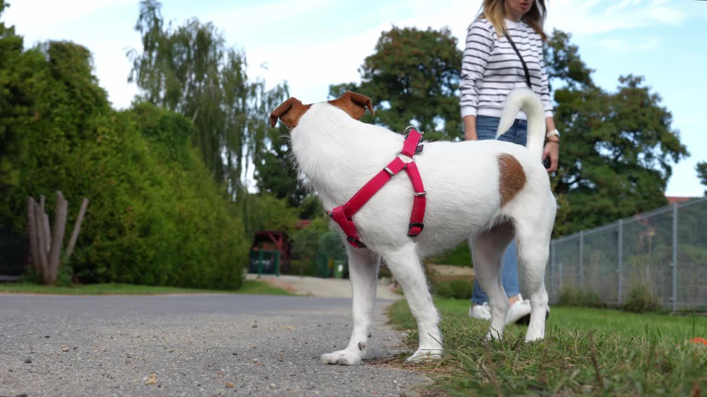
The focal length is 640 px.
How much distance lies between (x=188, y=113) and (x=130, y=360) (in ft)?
79.2

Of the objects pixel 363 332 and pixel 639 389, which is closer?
pixel 639 389

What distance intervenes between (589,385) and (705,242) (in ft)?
31.0

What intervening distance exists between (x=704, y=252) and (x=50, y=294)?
40.8ft

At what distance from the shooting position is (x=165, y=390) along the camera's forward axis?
2.69 metres

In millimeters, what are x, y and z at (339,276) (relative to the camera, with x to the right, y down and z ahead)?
(-851, 4723, 38750)

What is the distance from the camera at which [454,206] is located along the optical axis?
343 cm

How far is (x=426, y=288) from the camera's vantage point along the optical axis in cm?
337

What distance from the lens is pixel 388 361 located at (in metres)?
3.56

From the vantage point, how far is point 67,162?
56.0 ft

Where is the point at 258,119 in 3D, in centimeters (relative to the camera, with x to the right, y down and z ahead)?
(-399, -331, 2700)

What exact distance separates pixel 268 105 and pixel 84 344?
24.3 metres

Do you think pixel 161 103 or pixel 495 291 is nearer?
pixel 495 291

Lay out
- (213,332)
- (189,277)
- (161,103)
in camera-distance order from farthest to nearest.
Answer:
(161,103)
(189,277)
(213,332)

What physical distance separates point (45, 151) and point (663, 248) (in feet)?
48.9

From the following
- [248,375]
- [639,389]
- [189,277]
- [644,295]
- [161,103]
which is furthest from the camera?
[161,103]

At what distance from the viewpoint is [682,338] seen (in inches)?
141

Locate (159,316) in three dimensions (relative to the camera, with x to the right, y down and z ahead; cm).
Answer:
(-233, 142, 773)

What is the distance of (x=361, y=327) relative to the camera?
11.5ft

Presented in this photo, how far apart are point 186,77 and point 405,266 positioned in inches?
1010

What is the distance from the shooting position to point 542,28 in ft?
18.7

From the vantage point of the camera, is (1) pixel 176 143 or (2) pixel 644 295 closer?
(2) pixel 644 295

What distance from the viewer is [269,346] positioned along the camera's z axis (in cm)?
443
